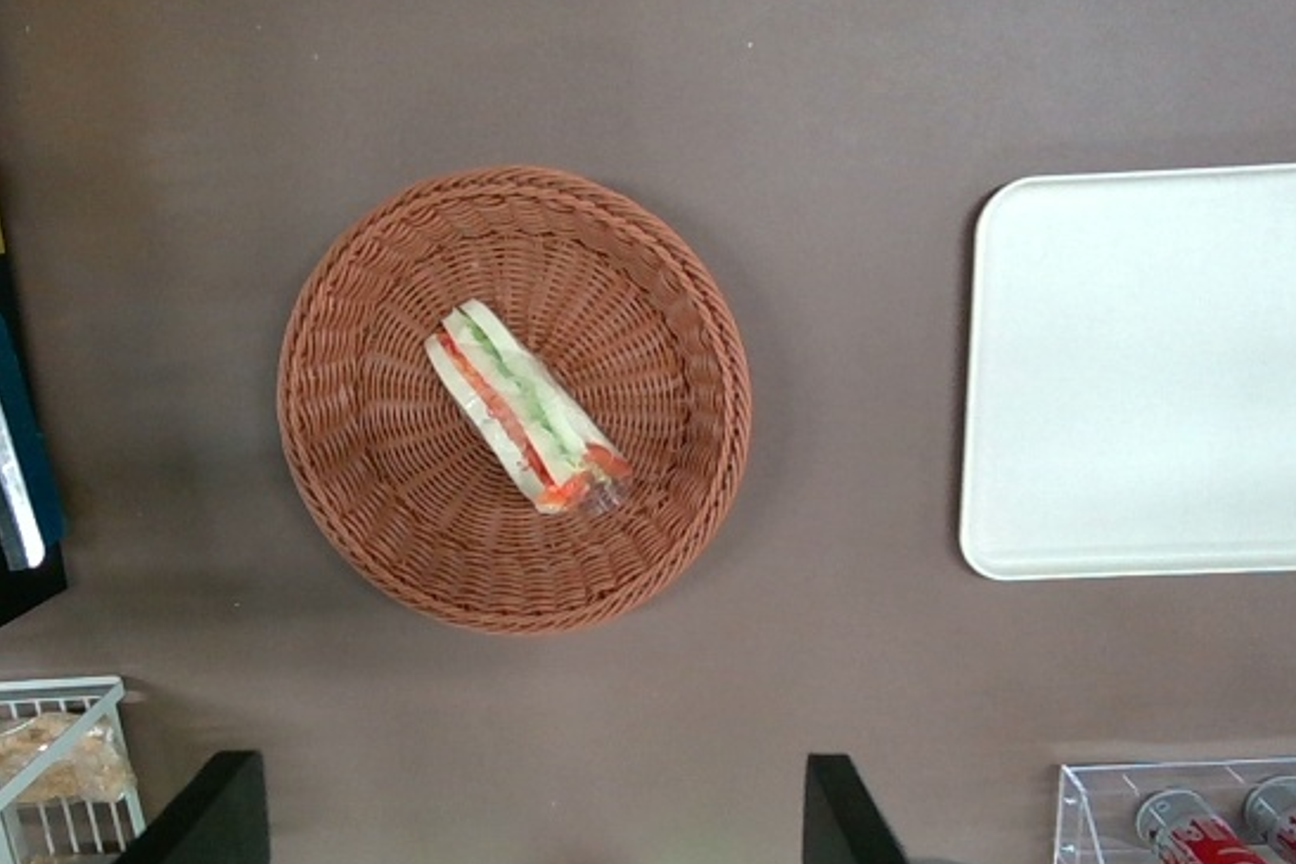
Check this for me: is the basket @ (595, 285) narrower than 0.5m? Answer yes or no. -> Yes.
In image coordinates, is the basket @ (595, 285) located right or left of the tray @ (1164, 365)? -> Left.
